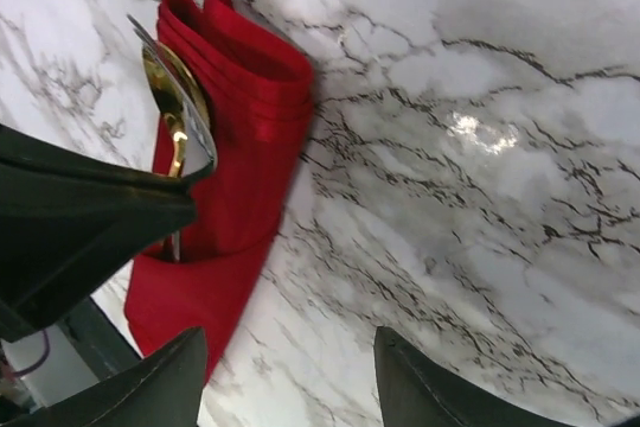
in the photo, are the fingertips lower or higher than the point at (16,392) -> Higher
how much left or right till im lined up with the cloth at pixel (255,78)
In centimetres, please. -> Left by 1.1cm
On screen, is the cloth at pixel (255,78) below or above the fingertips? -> Above
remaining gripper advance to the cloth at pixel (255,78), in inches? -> 2.6in
